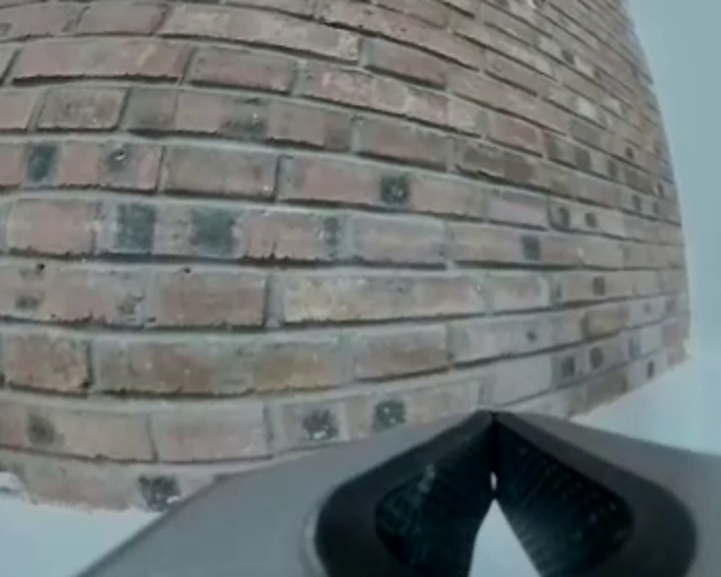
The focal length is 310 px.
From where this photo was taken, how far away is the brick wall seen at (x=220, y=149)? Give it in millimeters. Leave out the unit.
298
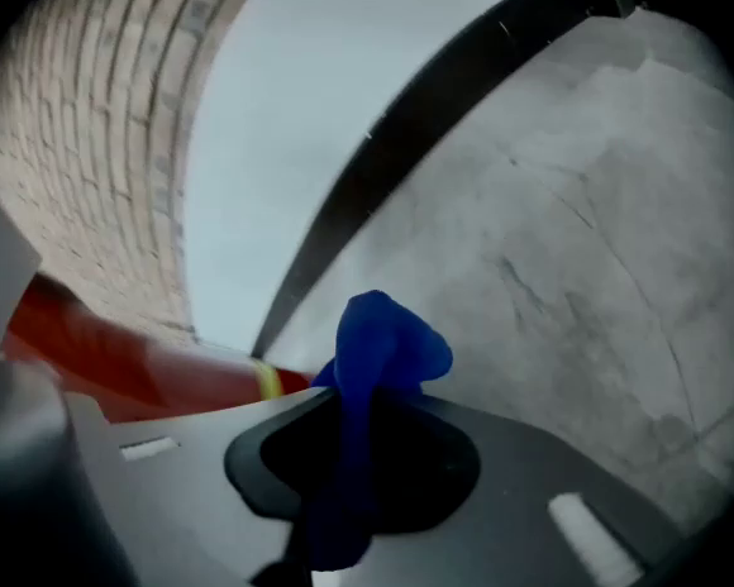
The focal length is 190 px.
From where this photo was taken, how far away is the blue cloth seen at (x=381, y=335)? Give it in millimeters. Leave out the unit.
99
